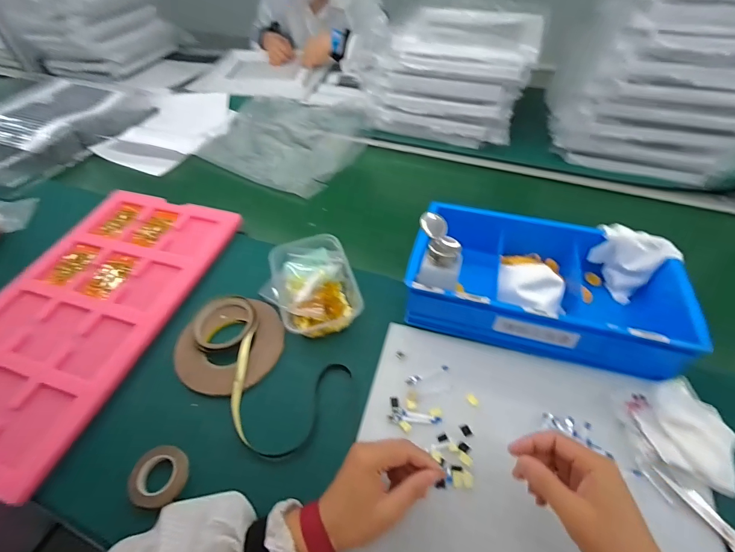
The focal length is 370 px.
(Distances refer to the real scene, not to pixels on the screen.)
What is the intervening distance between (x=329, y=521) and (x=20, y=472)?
38.8cm

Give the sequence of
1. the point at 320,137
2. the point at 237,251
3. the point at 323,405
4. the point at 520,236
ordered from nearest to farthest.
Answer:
the point at 323,405, the point at 520,236, the point at 237,251, the point at 320,137

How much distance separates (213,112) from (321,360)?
95.9cm

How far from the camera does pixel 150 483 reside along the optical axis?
1.425ft

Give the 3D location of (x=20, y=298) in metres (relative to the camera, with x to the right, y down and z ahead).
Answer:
(-0.563, 0.037, 0.601)

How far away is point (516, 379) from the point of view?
0.478m

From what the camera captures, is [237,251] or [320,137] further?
[320,137]

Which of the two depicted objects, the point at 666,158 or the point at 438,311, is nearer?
the point at 438,311

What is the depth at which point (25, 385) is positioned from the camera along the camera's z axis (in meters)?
0.506

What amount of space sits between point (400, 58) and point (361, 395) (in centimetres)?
71.0

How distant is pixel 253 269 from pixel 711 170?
87.6 cm

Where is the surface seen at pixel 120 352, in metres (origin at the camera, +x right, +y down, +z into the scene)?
(-0.359, 0.111, 0.538)

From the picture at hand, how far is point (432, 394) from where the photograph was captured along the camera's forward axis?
47.3 centimetres

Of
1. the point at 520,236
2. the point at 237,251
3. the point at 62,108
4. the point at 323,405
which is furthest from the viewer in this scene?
the point at 62,108

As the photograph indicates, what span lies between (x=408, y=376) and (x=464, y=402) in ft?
0.248

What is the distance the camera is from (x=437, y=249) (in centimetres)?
47.3

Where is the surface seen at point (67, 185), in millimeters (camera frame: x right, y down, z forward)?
(-708, -212, 874)

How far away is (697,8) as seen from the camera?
590 mm

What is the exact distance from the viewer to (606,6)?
65.7 centimetres

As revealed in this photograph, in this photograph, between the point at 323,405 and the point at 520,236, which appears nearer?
the point at 323,405

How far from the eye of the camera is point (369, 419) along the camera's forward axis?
46.0 centimetres

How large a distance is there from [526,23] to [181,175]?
0.849 metres

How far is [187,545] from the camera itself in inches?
13.01
